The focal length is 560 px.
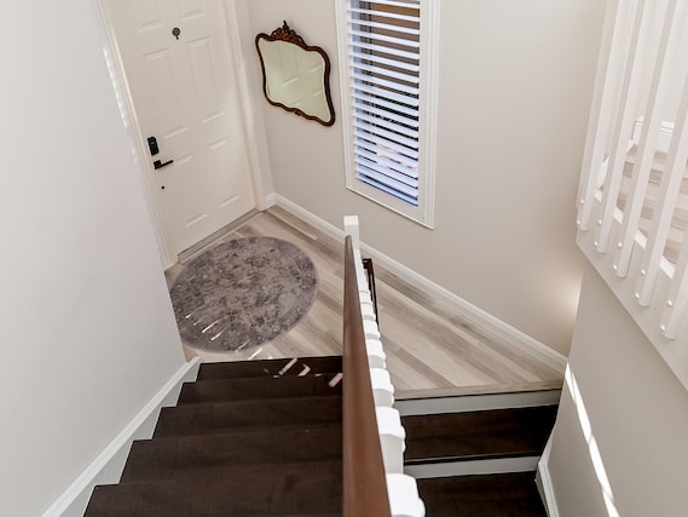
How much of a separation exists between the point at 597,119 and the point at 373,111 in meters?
2.03

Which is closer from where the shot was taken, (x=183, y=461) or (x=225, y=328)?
(x=183, y=461)

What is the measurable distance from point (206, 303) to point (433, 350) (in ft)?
5.60

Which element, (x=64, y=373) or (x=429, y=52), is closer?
(x=64, y=373)

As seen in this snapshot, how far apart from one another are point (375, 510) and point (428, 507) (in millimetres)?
2337

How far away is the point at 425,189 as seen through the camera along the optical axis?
3604 millimetres

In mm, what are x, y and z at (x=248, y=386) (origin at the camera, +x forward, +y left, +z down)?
(2916, 502, 673)

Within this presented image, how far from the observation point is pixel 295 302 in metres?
4.10

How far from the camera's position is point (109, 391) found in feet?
8.08

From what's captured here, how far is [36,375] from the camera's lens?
2.03 metres

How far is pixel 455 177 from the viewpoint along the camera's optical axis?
3.40 metres

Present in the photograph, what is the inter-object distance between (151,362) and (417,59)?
7.33 feet

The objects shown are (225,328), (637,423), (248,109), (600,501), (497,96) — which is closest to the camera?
(637,423)

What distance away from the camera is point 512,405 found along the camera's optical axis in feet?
10.6

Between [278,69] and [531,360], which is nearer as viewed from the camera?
[531,360]

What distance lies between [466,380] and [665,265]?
192 centimetres

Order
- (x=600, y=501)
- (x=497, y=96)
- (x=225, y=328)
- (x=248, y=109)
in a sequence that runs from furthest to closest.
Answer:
(x=248, y=109) > (x=225, y=328) > (x=497, y=96) > (x=600, y=501)

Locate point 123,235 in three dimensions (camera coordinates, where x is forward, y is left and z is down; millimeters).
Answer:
(2414, 962, -100)

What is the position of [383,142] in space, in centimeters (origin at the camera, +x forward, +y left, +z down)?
(376, -27, -78)

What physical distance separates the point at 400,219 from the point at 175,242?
189cm

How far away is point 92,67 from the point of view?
6.90 ft

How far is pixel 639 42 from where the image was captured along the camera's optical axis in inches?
62.0

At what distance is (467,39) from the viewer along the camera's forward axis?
2.95 m
